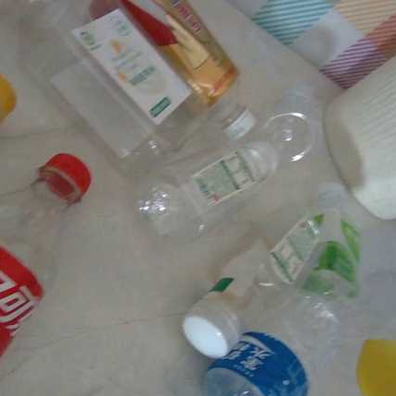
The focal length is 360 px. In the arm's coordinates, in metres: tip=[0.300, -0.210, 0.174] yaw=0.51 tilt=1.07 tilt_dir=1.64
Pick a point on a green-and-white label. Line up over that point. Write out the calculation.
Green-and-white label: pixel (221, 180)
Going straight down, the gripper lands at: (7, 382)
Offset right in the image ≈ 0.110 m
Offset up in the image ≈ 0.140 m
Image right, in the arm's axes = (cos(yaw), sin(yaw)) = (cos(0.51), sin(0.51)) = (0.873, 0.488)
Image up, in the arm's axes = (-sin(yaw), cos(yaw)) = (-0.488, 0.873)
Move = offset right × image right + offset up × image up = 0.110 × (0.873, 0.488) + 0.140 × (-0.488, 0.873) = (0.028, 0.176) m
Goal = tip + move = (0.300, -0.210) + (0.028, 0.176) = (0.328, -0.034) m
Length of the move = √(0.028² + 0.176²) = 0.178 m
Already lined up (within 0.02 m)? 0.178 ≥ 0.02, so no
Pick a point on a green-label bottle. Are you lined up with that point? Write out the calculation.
Green-label bottle: pixel (317, 253)
Going straight down, the gripper lands at: (7, 382)
Offset right in the image ≈ 0.228 m
Offset up in the image ≈ 0.109 m
Image right, in the arm's axes = (cos(yaw), sin(yaw)) = (cos(0.51), sin(0.51)) = (0.873, 0.488)
Image up, in the arm's axes = (-sin(yaw), cos(yaw)) = (-0.488, 0.873)
Move = offset right × image right + offset up × image up = 0.228 × (0.873, 0.488) + 0.109 × (-0.488, 0.873) = (0.146, 0.206) m
Goal = tip + move = (0.300, -0.210) + (0.146, 0.206) = (0.446, -0.004) m
Length of the move = √(0.146² + 0.206²) = 0.252 m
Lined up (within 0.02 m)? 0.252 ≥ 0.02, so no
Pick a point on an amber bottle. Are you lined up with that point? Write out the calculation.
Amber bottle: pixel (196, 56)
Going straight down, the gripper lands at: (7, 382)
Offset right in the image ≈ 0.088 m
Offset up in the image ≈ 0.256 m
Image right, in the arm's axes = (cos(yaw), sin(yaw)) = (cos(0.51), sin(0.51)) = (0.873, 0.488)
Image up, in the arm's axes = (-sin(yaw), cos(yaw)) = (-0.488, 0.873)
Move = offset right × image right + offset up × image up = 0.088 × (0.873, 0.488) + 0.256 × (-0.488, 0.873) = (-0.048, 0.266) m
Goal = tip + move = (0.300, -0.210) + (-0.048, 0.266) = (0.252, 0.056) m
Length of the move = √((-0.048)² + 0.266²) = 0.270 m
Lined up (within 0.02 m)? 0.270 ≥ 0.02, so no
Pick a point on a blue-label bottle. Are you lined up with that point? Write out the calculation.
Blue-label bottle: pixel (256, 382)
Going straight down, the gripper lands at: (7, 382)
Offset right in the image ≈ 0.138 m
Offset up in the image ≈ 0.001 m
Image right, in the arm's axes = (cos(yaw), sin(yaw)) = (cos(0.51), sin(0.51)) = (0.873, 0.488)
Image up, in the arm's axes = (-sin(yaw), cos(yaw)) = (-0.488, 0.873)
Move = offset right × image right + offset up × image up = 0.138 × (0.873, 0.488) + 0.001 × (-0.488, 0.873) = (0.120, 0.068) m
Goal = tip + move = (0.300, -0.210) + (0.120, 0.068) = (0.420, -0.142) m
Length of the move = √(0.120² + 0.068²) = 0.138 m
Lined up (within 0.02 m)? 0.138 ≥ 0.02, so no
